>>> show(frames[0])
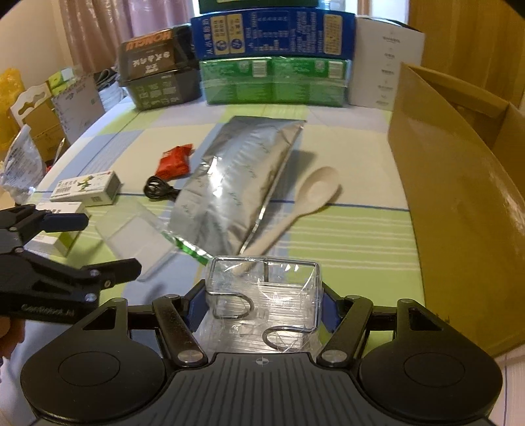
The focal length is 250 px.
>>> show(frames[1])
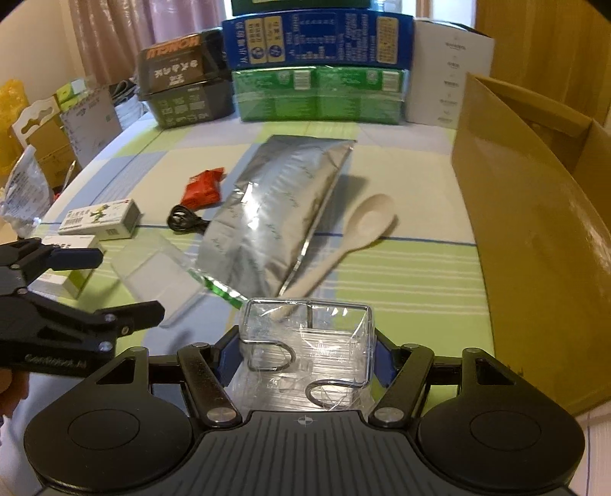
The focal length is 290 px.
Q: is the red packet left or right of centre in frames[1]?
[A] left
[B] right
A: [A]
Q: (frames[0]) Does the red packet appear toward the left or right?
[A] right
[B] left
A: [B]
